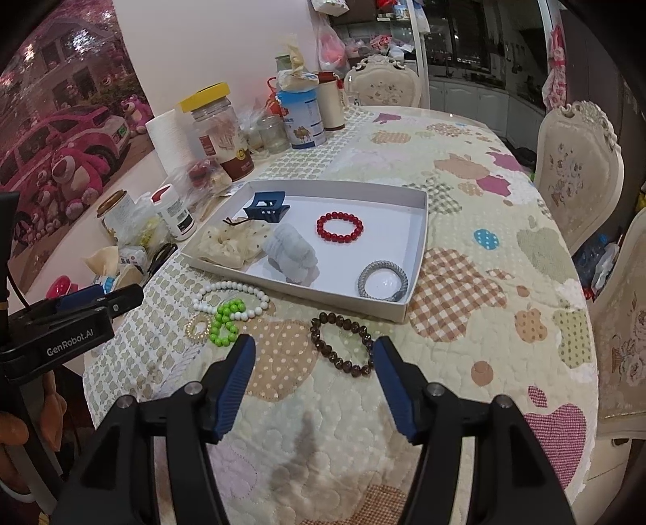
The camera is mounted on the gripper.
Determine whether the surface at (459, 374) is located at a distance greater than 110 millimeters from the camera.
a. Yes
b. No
a. Yes
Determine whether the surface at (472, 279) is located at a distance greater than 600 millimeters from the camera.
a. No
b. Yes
a. No
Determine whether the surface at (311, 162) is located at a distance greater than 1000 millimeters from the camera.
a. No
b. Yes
a. No
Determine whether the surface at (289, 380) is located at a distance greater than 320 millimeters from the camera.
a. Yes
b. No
b. No
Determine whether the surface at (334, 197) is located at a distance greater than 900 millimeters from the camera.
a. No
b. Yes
a. No
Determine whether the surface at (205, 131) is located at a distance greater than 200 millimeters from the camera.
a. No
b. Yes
b. Yes
